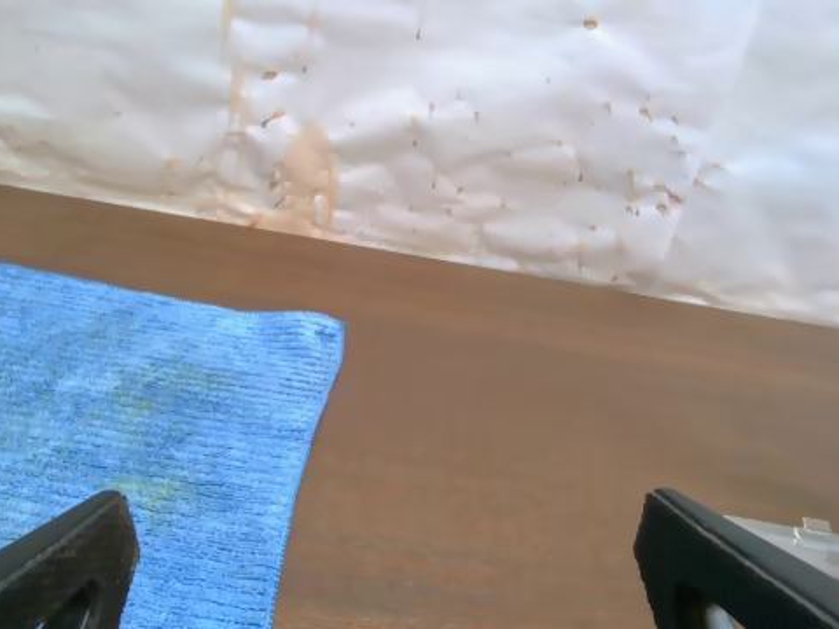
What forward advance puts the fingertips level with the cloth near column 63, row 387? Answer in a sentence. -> For the fingertips to be even with the cloth, the arm must advance 21.8 cm.
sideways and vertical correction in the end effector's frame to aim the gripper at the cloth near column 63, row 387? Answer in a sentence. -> Aligning the claw with the cloth near column 63, row 387 in the gripper's own frame takes 21.2 cm to the left and 12.7 cm down.
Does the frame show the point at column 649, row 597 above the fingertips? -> No.
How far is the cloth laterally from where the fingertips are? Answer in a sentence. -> To be in line with the cloth, the fingertips should slide 21.2 cm to the left.
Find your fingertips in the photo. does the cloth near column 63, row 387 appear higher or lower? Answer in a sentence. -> In the photo, the cloth near column 63, row 387 appears higher than the fingertips.
